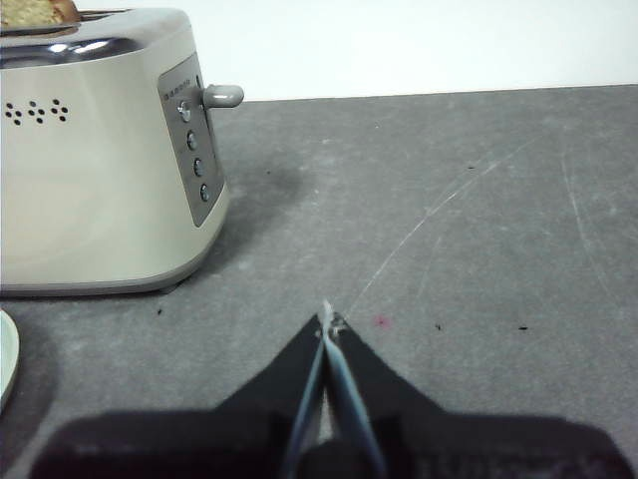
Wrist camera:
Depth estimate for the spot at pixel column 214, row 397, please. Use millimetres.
Around 260 mm.
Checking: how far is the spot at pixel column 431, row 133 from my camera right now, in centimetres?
Close to 58.6 cm.
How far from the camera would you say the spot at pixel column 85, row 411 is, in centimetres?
I'd say 25.7 cm.
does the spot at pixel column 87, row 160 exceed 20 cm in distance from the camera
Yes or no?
yes
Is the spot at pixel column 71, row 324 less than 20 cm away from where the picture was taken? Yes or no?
no
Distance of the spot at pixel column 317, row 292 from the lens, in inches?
I'd estimate 13.2 in.
